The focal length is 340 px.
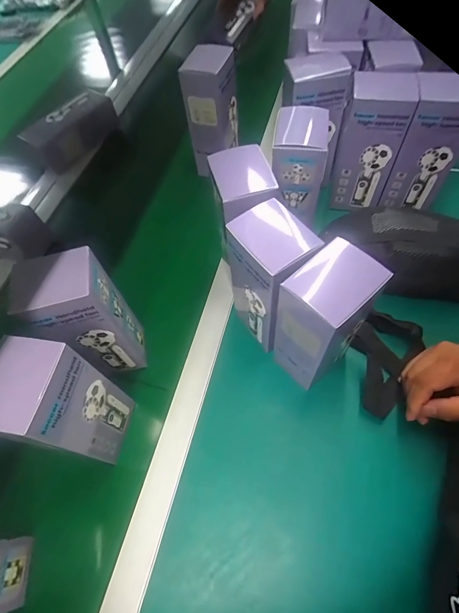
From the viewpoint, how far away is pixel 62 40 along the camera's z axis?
1215mm

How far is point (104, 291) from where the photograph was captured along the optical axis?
37.1 centimetres

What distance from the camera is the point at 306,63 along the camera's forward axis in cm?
50.1

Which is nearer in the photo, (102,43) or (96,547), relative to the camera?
(96,547)

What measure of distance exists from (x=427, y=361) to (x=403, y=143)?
302 mm

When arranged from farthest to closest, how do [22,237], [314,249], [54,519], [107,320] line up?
[22,237], [54,519], [107,320], [314,249]

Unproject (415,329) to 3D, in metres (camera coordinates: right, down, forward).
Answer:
(0.252, 0.031, 0.458)

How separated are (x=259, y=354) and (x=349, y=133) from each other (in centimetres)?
33.6

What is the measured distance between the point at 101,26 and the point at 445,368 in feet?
5.351

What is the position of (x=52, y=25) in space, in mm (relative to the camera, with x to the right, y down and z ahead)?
(-614, -972, 1171)

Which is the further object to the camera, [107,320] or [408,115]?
[408,115]

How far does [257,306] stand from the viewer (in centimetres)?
39.5

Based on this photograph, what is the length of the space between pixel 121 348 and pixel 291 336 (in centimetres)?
21.3

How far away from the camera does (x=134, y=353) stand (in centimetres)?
45.3

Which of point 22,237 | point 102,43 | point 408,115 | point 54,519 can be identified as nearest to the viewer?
point 408,115

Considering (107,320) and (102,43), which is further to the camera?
(102,43)

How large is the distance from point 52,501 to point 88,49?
1.657 metres

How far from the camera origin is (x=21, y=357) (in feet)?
0.978

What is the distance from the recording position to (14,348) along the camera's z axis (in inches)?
11.90

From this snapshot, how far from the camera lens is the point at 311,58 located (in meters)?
0.502

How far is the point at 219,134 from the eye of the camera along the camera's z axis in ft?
1.925

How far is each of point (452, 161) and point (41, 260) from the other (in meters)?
0.557

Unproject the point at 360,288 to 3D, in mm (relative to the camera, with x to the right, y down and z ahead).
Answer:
(116, -16, 299)
